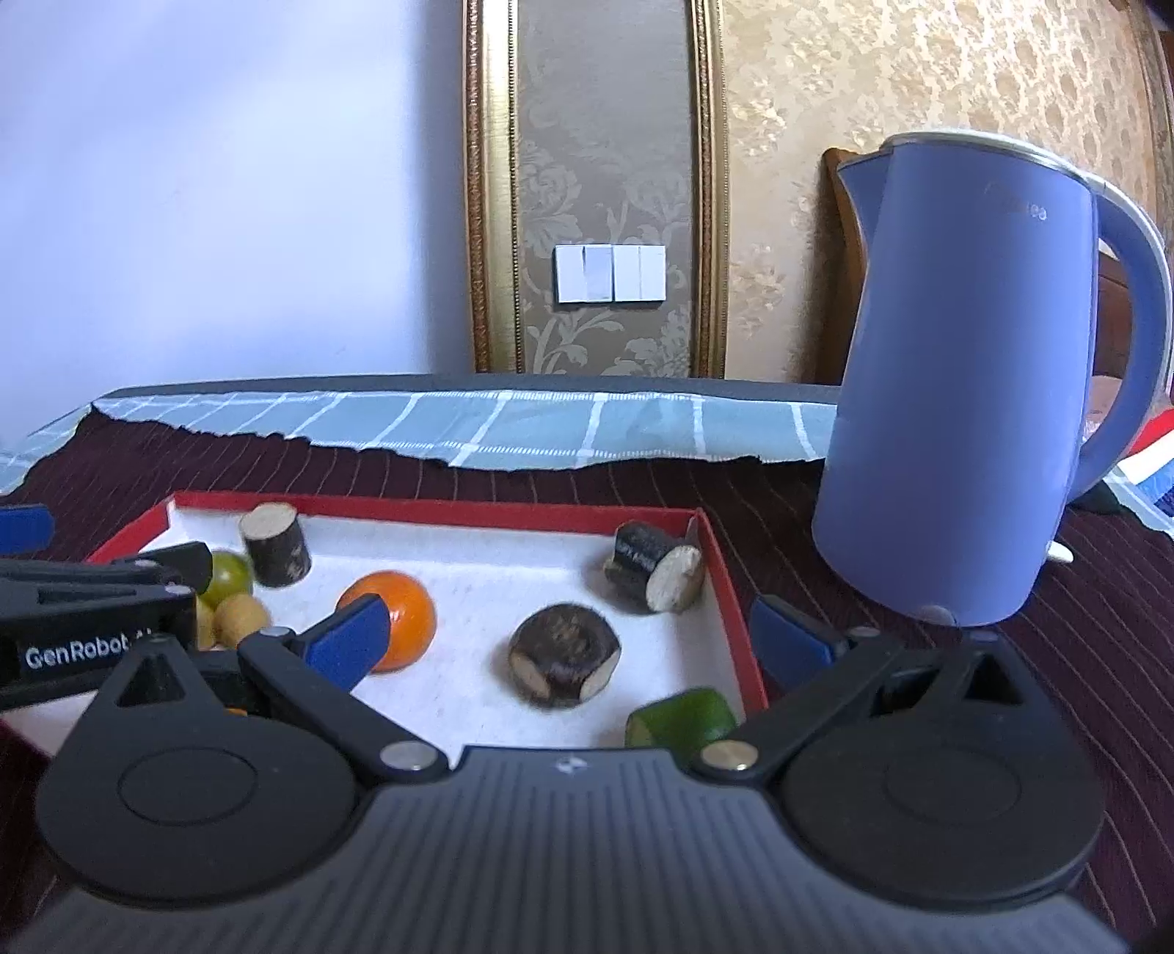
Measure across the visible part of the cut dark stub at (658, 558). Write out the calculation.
Real size ≈ 3.2 cm
Edge pixels: (639, 602), (670, 534)
Apparent size = sqrt((670 - 639)^2 + (602 - 534)^2) = 75 px
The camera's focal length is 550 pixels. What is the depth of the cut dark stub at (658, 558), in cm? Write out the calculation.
Distance = focal length * real size / apparent size = 550 * 3.2 / 75 = 23.5 cm
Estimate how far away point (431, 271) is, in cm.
85.2
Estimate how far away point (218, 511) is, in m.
0.276
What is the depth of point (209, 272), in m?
0.779
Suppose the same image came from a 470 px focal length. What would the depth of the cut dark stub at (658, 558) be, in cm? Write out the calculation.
Distance = focal length * real size / apparent size = 470 * 3.2 / 75 = 20.1 cm
